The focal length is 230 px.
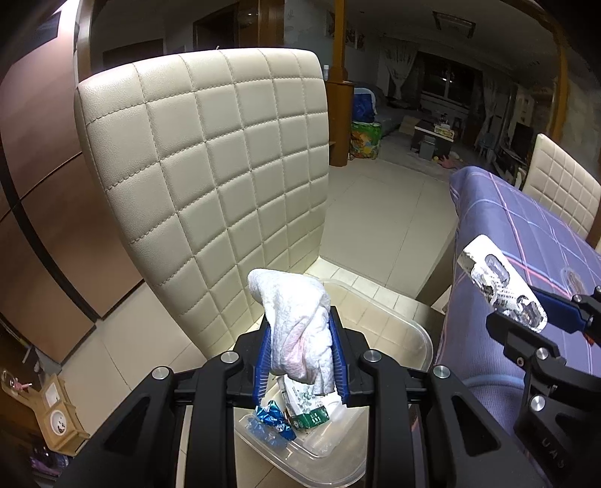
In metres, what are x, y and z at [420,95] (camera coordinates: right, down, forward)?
(2.959, -3.947, 4.108)

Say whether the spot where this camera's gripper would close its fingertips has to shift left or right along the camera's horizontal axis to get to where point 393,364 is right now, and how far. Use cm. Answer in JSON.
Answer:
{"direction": "right", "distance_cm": 3.4}

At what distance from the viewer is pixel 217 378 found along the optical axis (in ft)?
0.21

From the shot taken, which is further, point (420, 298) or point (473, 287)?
point (420, 298)

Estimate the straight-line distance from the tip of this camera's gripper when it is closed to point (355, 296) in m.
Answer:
0.23

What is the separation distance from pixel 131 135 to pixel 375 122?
2.72m

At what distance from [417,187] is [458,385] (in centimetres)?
233.1

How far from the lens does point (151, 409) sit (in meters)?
0.05

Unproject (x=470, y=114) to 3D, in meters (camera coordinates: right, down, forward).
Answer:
(3.972, -3.299, 3.539)

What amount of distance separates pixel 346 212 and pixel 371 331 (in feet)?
4.38

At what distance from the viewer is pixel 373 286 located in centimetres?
56.6

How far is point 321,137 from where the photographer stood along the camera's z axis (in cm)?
38.2

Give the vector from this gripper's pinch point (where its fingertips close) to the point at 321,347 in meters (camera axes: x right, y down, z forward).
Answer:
(0.009, 0.003, -0.041)

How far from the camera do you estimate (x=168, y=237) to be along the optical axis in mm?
224

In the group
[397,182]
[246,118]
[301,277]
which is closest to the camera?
[301,277]

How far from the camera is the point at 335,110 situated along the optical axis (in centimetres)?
181.0

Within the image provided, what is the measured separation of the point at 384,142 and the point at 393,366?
356.9 cm

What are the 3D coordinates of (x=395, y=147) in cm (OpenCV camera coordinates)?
(135.1, -153.6, 284.3)

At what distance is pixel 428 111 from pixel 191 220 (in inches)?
247.30

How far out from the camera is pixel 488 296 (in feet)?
0.33

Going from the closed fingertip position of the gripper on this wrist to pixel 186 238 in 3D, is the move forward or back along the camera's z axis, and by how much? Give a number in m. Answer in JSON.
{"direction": "forward", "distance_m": 0.117}

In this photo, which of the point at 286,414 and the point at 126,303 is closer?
the point at 286,414

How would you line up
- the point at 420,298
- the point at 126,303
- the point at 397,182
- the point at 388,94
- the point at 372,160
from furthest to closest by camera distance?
1. the point at 388,94
2. the point at 372,160
3. the point at 397,182
4. the point at 126,303
5. the point at 420,298

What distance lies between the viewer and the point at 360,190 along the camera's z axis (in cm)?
184.2

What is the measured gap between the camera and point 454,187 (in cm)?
52.3

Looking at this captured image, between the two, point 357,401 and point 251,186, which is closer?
point 357,401
